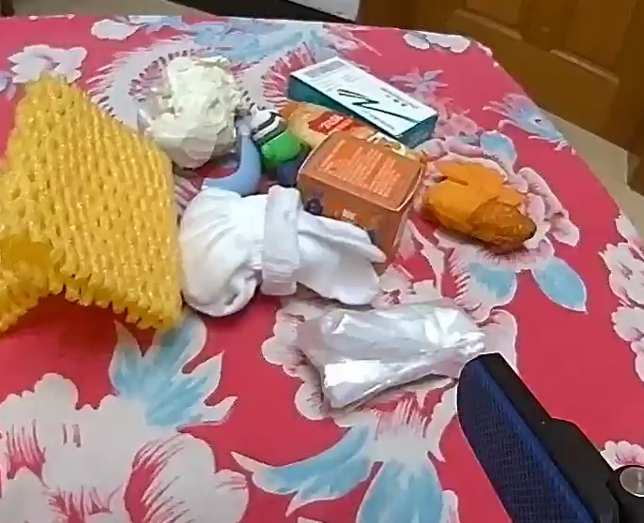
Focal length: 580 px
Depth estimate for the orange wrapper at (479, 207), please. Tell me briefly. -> Roughly 28.9cm.
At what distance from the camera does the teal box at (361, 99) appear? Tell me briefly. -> Close to 35.8cm.
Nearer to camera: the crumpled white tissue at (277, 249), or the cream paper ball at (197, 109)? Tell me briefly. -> The crumpled white tissue.
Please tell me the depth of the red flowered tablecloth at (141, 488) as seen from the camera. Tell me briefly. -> 18.6cm or so.
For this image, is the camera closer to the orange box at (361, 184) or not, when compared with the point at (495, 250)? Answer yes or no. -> yes
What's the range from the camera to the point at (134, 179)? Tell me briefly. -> The camera is 20.8cm from the point at (134, 179).
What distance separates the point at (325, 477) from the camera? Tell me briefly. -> That's 20.4cm.
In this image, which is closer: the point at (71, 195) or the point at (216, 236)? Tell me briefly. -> The point at (71, 195).
